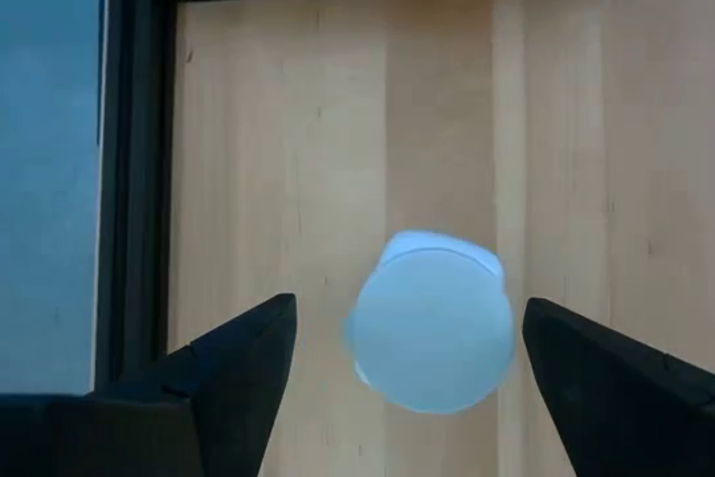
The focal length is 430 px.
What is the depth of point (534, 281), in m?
0.18
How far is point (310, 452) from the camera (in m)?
0.18
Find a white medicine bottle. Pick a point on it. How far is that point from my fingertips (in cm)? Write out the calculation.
Where the fingertips would meet: pixel (412, 318), depth ~ 11.0 cm
White medicine bottle: pixel (432, 322), depth ~ 9.8 cm
Forward = object depth - fingertip depth = 9.8 - 11.0 = -1.2 cm
Right of the fingertips ~ 0.3 cm
Down from the fingertips ~ -0.1 cm
Total distance = sqrt(forward**2 + right**2 + down**2) = sqrt((-1.2)**2 + 0.3**2 + (-0.1)**2) = 1.2 cm
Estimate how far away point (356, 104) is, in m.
0.19
